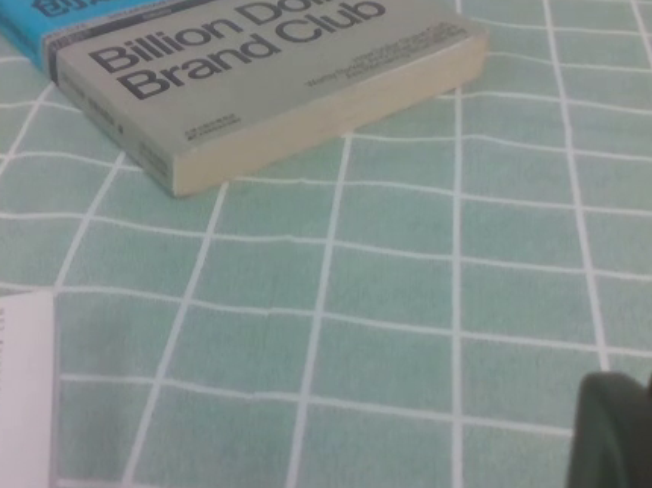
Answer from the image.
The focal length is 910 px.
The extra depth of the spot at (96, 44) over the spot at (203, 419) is 130 mm.
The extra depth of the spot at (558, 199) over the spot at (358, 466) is 99 mm.
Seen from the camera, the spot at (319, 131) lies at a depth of 376 mm.
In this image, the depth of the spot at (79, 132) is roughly 386 mm.
